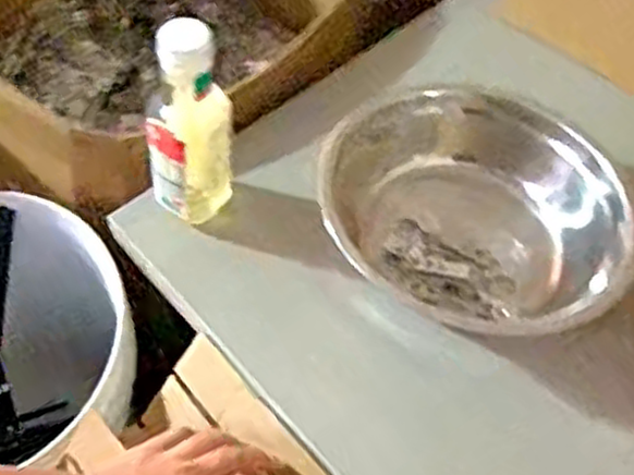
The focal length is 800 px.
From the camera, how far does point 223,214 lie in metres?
0.74

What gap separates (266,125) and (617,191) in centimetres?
43.5

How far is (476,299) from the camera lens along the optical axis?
71.5cm

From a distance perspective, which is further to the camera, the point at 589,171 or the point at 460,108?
the point at 460,108

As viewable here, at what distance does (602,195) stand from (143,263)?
1.289 ft

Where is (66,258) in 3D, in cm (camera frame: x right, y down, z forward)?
(-27.5, 2.4, 86.4)

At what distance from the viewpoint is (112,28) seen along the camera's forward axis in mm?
1020

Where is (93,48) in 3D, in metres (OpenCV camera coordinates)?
(-0.294, -0.247, 1.005)

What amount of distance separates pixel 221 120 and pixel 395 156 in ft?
0.62

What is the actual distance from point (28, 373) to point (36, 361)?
0.02 metres

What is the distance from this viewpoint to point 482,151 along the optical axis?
767 millimetres

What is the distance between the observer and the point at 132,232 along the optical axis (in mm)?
735

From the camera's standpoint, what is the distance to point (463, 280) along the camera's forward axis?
0.72 m

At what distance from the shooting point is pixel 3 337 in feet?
2.83

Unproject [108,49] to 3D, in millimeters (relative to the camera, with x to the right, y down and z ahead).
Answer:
(-278, -250, 1025)

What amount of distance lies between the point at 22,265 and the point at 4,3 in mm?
335

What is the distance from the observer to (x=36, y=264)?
0.85m

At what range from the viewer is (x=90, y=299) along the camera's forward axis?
0.89 m

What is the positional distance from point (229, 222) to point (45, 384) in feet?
1.07

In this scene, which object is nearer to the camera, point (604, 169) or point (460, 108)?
point (604, 169)
